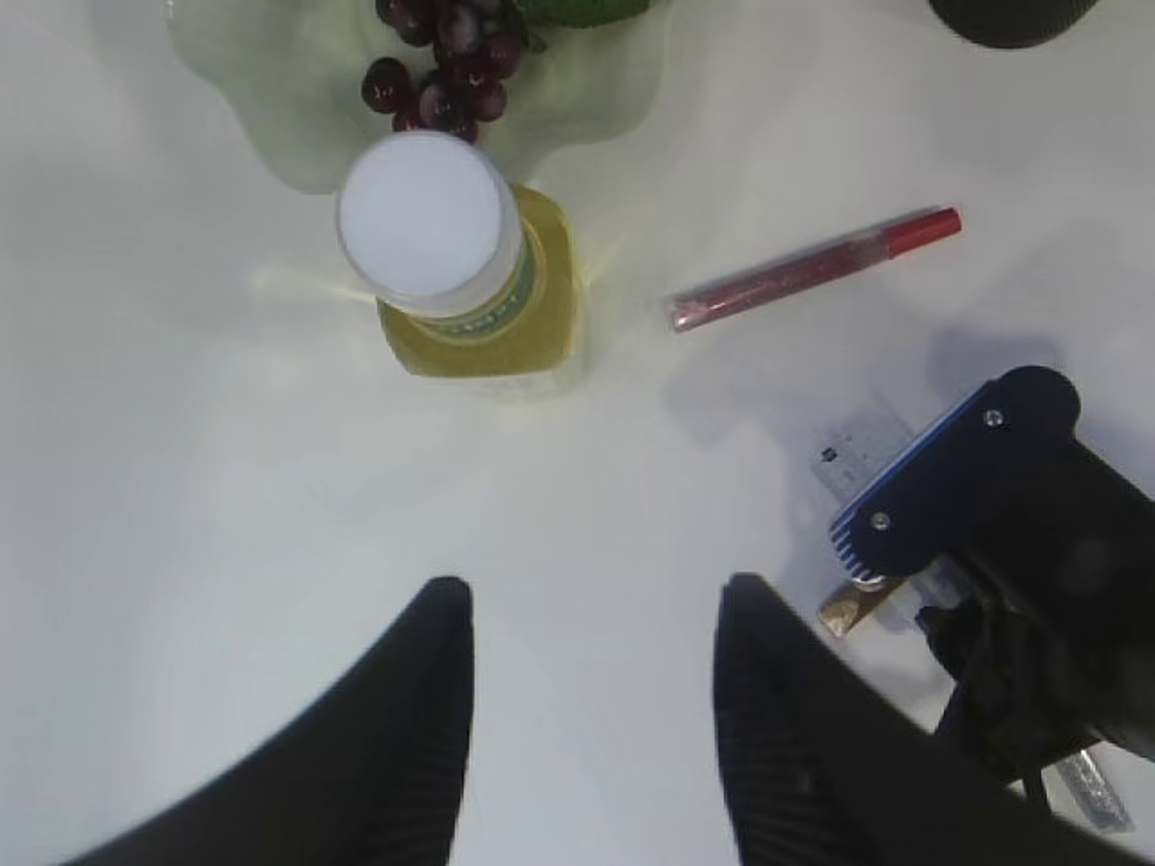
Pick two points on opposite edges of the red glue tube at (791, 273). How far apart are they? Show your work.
True span ≈ 13.2 cm
Endpoints: (668, 316), (958, 216)
Apparent span = √((958 - 668)² + (316 - 216)²) = 307 px
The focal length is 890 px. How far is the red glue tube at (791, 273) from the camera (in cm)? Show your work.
Distance from the camera = focal length · true span / apparent span = 890 · 13.2 / 307 = 38.3 cm
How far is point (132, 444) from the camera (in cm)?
40.5
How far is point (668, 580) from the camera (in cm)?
39.1
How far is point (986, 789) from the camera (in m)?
0.072
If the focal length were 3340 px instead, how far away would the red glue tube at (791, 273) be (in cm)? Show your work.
Distance from the camera = focal length · true span / apparent span = 3340 · 13.2 / 307 = 143.6 cm
